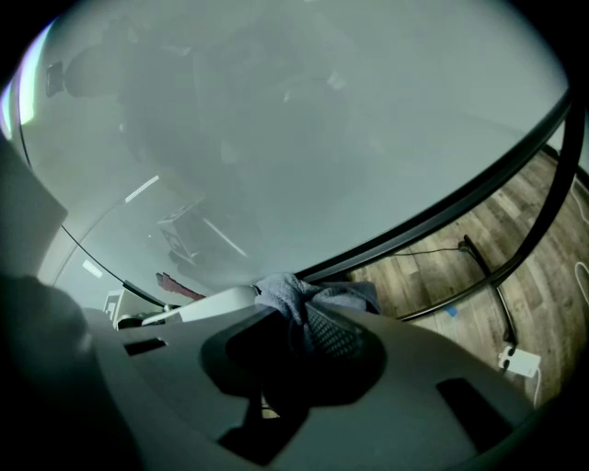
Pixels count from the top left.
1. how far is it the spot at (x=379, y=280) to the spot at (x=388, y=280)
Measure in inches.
roughly 1.9 in
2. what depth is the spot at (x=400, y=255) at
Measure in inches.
The spot at (x=400, y=255) sits about 24.7 in away.
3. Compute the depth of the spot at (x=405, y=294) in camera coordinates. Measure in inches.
20.4 in or so.
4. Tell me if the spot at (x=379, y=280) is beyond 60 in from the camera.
no
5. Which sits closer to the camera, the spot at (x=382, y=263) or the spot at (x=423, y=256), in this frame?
The spot at (x=423, y=256) is closest.
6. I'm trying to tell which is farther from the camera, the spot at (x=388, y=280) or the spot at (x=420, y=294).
The spot at (x=388, y=280) is farther.
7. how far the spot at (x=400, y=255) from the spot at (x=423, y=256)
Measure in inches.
4.7 in or so.
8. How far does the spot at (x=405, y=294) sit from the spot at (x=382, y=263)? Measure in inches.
approx 8.2 in
